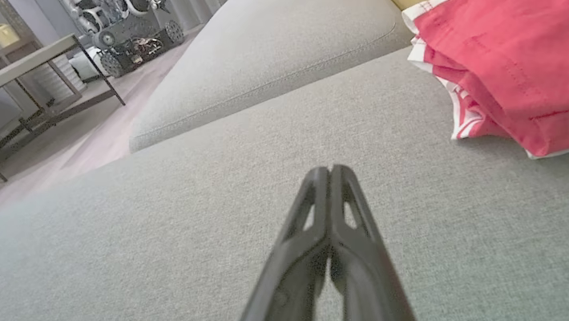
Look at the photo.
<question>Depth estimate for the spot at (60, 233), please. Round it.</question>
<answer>About 40 centimeters.</answer>
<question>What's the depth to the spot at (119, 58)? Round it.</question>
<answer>About 327 centimeters.</answer>
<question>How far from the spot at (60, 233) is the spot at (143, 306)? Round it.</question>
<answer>About 19 centimeters.</answer>
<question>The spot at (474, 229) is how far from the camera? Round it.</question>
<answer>About 19 centimeters.</answer>
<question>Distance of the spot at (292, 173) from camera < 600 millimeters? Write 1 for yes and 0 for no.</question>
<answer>1</answer>
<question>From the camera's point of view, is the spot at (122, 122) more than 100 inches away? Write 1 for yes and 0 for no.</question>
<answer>0</answer>
